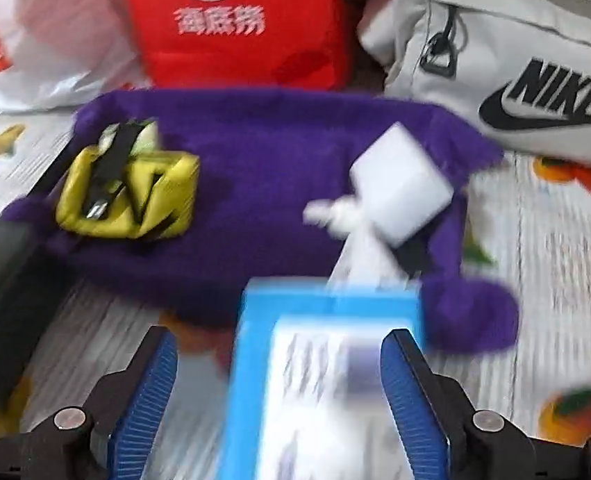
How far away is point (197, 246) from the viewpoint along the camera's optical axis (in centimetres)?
30.3

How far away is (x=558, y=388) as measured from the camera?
218 mm

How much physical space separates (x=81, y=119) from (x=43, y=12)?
0.13 metres

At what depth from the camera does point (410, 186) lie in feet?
0.82

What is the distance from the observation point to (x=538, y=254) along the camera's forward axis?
0.938ft

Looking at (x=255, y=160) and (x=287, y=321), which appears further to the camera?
(x=255, y=160)

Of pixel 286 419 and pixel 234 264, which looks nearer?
pixel 286 419

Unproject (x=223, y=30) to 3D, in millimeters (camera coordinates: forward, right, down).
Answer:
(376, -68, -203)

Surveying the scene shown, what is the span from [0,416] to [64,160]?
22.9 centimetres

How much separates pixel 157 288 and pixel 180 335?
0.03m

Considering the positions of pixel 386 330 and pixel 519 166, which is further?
pixel 519 166

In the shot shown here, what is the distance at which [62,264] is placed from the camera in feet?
0.88

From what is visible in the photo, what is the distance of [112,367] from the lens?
0.25 meters

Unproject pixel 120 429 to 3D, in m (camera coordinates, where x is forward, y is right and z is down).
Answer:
(0.073, -0.034, 0.038)

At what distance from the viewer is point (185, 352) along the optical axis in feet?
0.83

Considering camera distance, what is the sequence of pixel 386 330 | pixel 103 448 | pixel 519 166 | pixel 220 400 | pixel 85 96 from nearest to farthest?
pixel 103 448
pixel 386 330
pixel 220 400
pixel 519 166
pixel 85 96

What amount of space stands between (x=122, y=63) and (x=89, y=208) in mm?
239

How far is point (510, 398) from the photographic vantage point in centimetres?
22.0

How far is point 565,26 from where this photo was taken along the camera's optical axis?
0.27 metres

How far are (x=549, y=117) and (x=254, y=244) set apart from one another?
0.27 metres

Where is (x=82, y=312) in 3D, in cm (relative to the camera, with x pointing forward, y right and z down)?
(27.5, -15.1, 5.3)

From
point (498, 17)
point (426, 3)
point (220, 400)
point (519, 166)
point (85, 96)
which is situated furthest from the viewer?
point (85, 96)

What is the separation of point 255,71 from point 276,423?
13.33 inches
